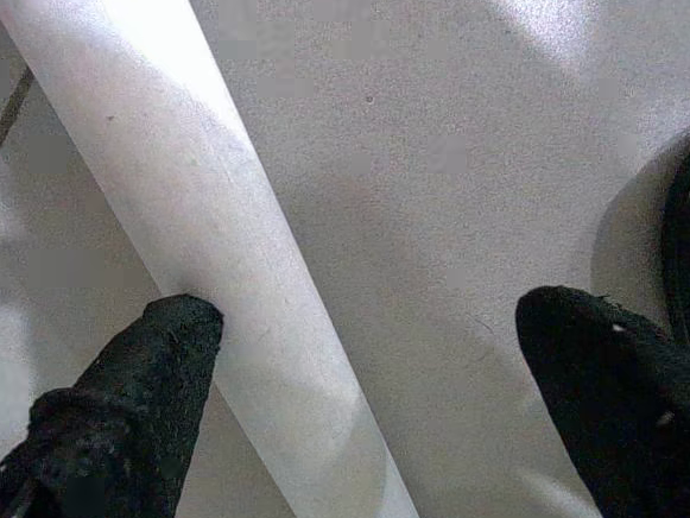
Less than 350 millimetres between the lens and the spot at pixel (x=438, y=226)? Yes
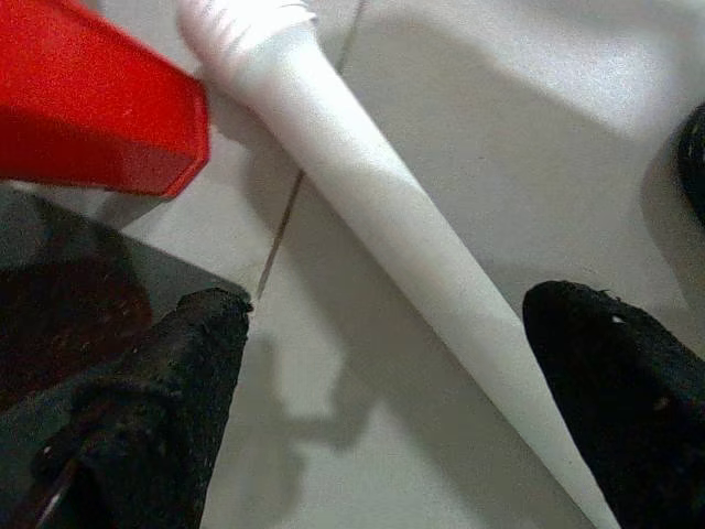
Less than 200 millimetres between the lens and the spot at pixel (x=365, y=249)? No
